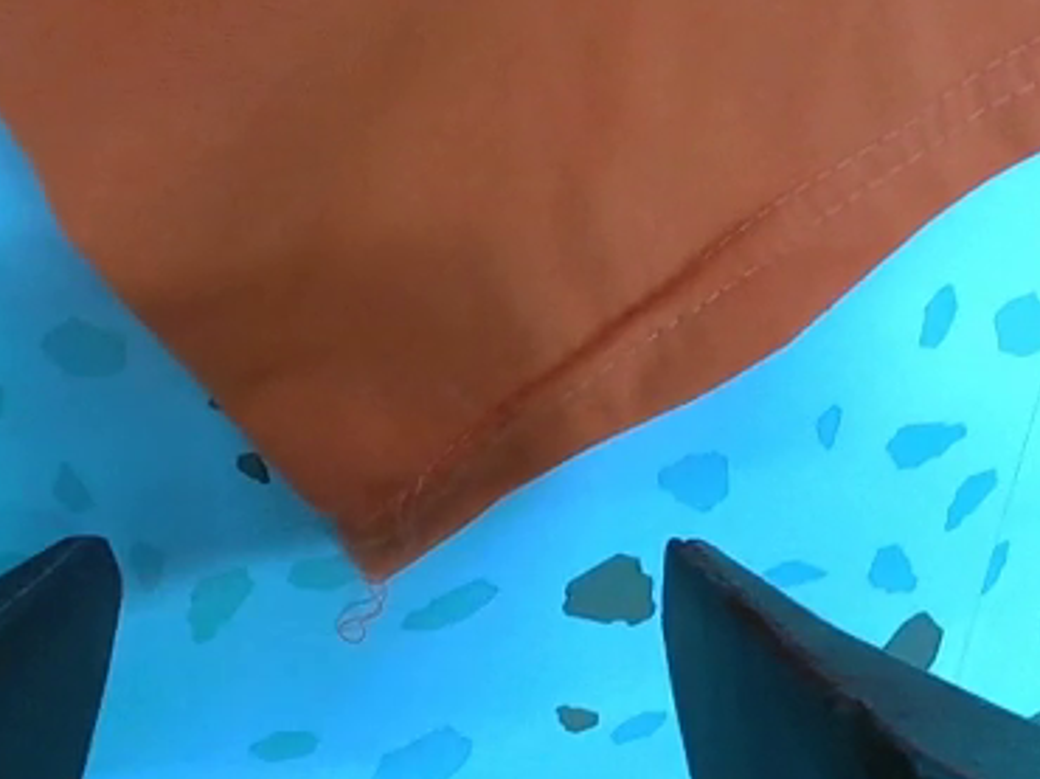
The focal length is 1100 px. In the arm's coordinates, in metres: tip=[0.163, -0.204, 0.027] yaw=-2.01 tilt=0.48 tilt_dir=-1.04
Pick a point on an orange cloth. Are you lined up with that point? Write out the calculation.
Orange cloth: at (479, 60)
Spot straight below the gripper: (354, 490)
Offset right in the image ~ 0.018 m
Offset up in the image ~ 0.063 m
Image right, in the arm's axes = (cos(yaw), sin(yaw)) = (cos(-2.01), sin(-2.01)) = (-0.425, -0.905)
Image up, in the arm's axes = (-sin(yaw), cos(yaw)) = (0.905, -0.425)
Move = offset right * image right + offset up * image up = 0.018 * (-0.425, -0.905) + 0.063 * (0.905, -0.425) = (0.049, -0.043) m
Goal = tip + move = (0.163, -0.204) + (0.049, -0.043) = (0.212, -0.247) m
Length of the move = sqrt(0.049**2 + (-0.043)**2) = 0.065 m
Lined up (within 0.02 m)? 0.065 >= 0.02, so no
